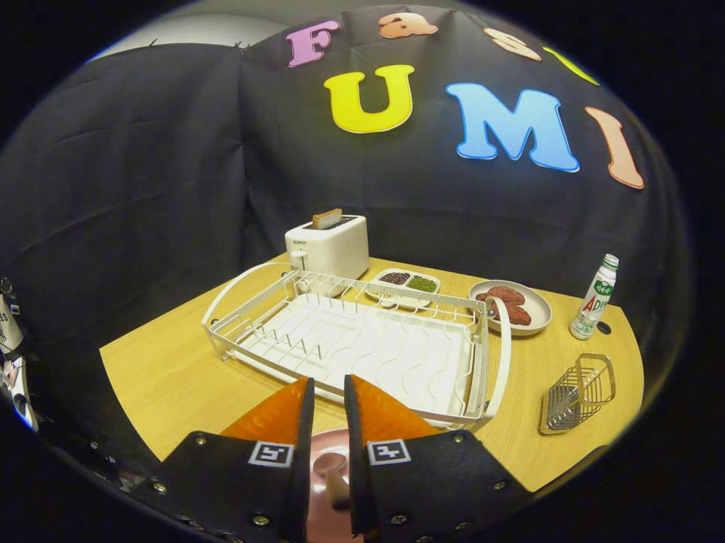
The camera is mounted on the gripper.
Say which is nearer to the lens: the wooden table at (x=174, y=369) or the white toaster at (x=328, y=246).
Answer:
The wooden table.
Depth to the pink plate at (x=325, y=445), please.
Answer:
Roughly 19.5 cm.
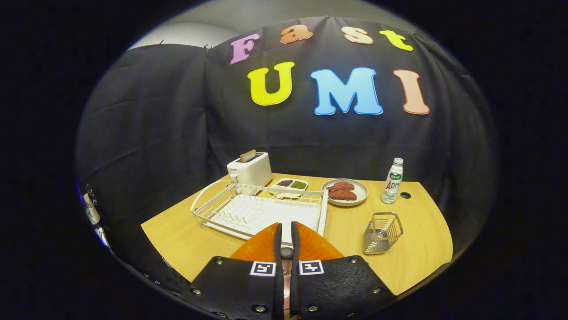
Say which is nearer to the lens: the surface at (x=183, y=110) or the surface at (x=374, y=107).
Answer:
The surface at (x=374, y=107).
Depth to the white dish rack at (x=260, y=209), please.
Answer:
Roughly 51.1 cm.
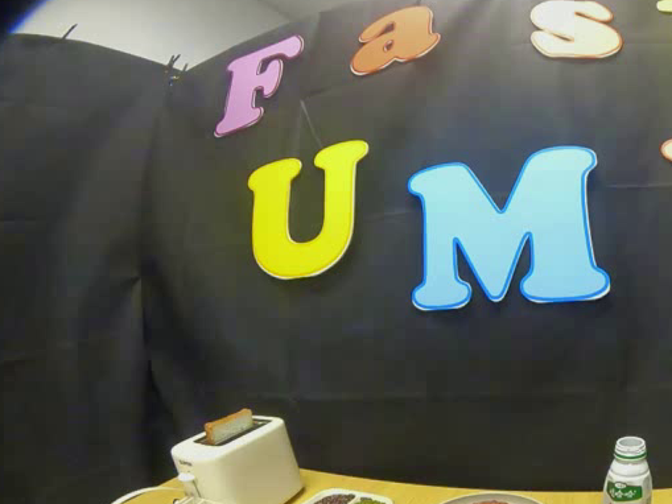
Say which is nearer to the lens: the surface at (x=219, y=280) or the surface at (x=365, y=224).
Answer:
The surface at (x=365, y=224).
Depth to the white toaster at (x=240, y=463), please.
Answer:
Roughly 63.3 cm.
